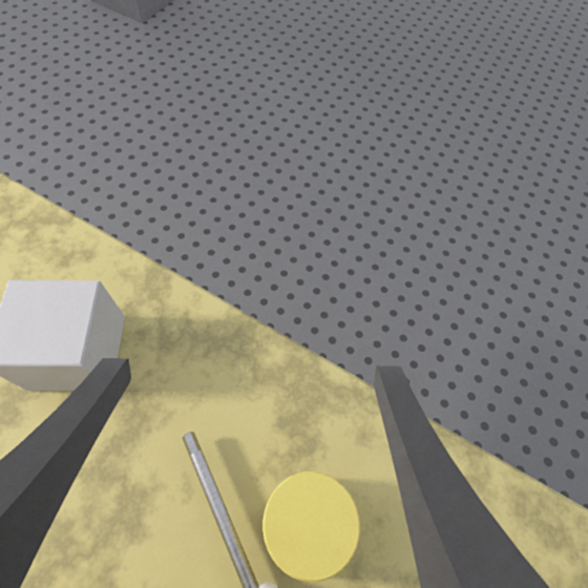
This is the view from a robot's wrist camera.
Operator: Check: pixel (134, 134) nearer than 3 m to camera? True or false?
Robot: True.
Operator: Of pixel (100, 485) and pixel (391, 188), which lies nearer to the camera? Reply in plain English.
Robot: Measured from the camera, the closer of pixel (100, 485) and pixel (391, 188) is pixel (100, 485).
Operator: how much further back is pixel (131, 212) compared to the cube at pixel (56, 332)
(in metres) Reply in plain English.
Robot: The front-to-back separation from the cube at pixel (56, 332) back to pixel (131, 212) is 0.882 m.
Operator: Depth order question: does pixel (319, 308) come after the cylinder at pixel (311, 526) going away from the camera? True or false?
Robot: True.
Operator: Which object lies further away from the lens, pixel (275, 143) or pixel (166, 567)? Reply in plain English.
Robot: Comparing pixel (275, 143) with pixel (166, 567), the object at greater depth is pixel (275, 143).
